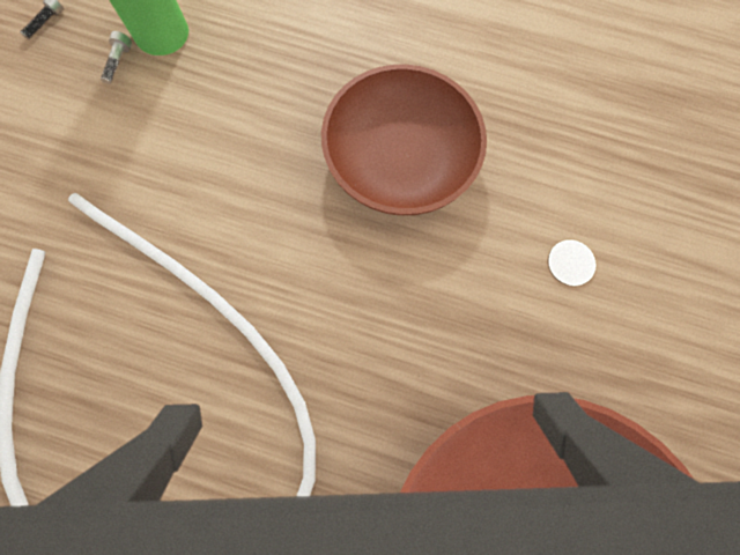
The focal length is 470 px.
- Should the TCP slide left or right to align with the bolt located at 42,17?
- Left
- how much further forward from the jaw tips to the bolt located at 115,56
I need it in cm.
- 19.3 cm
- How far is the bowl located at 404,139 in front of your fingers, counting only the direction they point? I need it in cm.
- 17.2 cm
